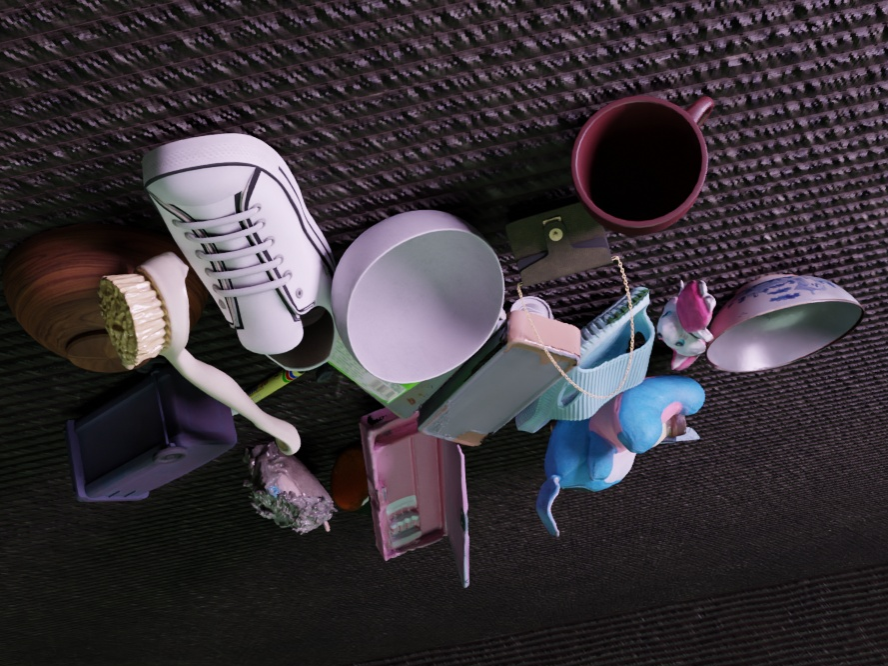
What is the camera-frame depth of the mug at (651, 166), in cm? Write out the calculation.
Edge pixels: (570, 165), (708, 165)
True size across the line of sight ≈ 9.4 cm
Size in the image = 708 - 570 = 138 px
Focal length ≈ 920 px
Depth = focal length * true size / size in the image = 920 * 9.4 / 138 = 62.7 cm
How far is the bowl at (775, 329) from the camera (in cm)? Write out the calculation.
Edge pixels: (707, 358), (848, 293)
True size across the line of sight ≈ 15.2 cm
Size in the image = sqrt((848 - 707)^2 + (358 - 293)^2) = 155 px
Depth = focal length * true size / size in the image = 920 * 15.2 / 155 = 90.2 cm
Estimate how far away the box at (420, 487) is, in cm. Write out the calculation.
Edge pixels: (362, 417), (465, 587)
True size across the line of sight ≈ 22.2 cm
Size in the image = sqrt((465 - 362)^2 + (587 - 417)^2) = 199 px
Depth = focal length * true size / size in the image = 920 * 22.2 / 199 = 102.6 cm
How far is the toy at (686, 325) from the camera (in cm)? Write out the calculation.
Edge pixels: (689, 282), (682, 370)
True size across the line of sight ≈ 8.3 cm
Size in the image = sqrt((689 - 682)^2 + (370 - 282)^2) = 88 px
Depth = focal length * true size / size in the image = 920 * 8.3 / 88 = 86.8 cm
